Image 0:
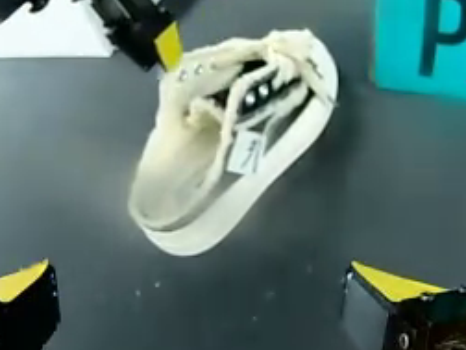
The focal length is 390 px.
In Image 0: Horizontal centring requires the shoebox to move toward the left.
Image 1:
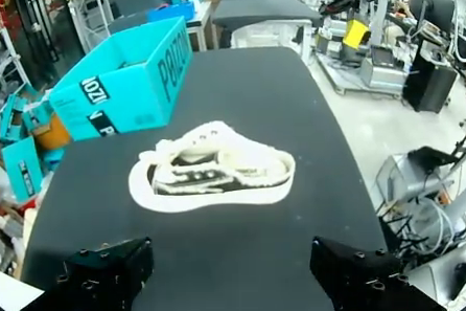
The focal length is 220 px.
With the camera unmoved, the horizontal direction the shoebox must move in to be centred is right.
